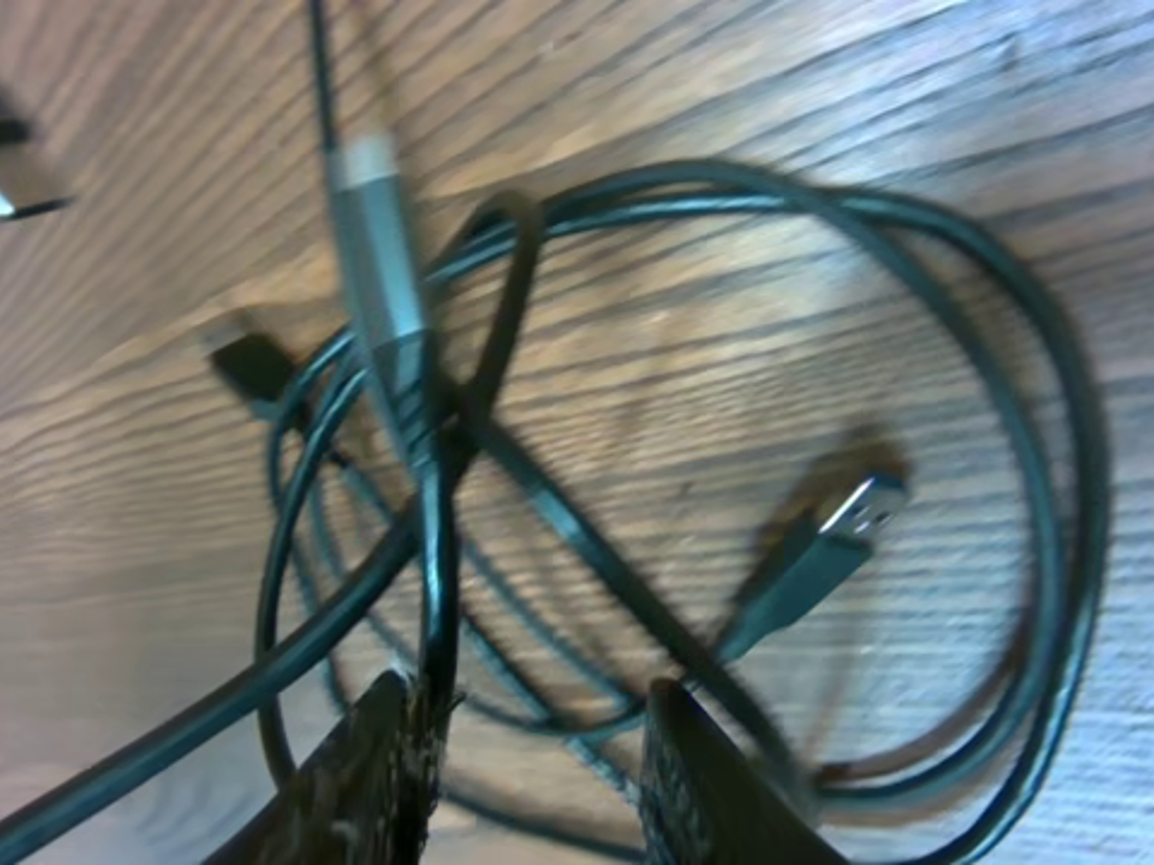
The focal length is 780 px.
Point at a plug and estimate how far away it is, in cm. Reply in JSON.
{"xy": [823, 551], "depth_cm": 14.3}
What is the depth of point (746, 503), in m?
0.16
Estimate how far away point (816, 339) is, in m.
0.14
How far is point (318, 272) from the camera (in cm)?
19.9
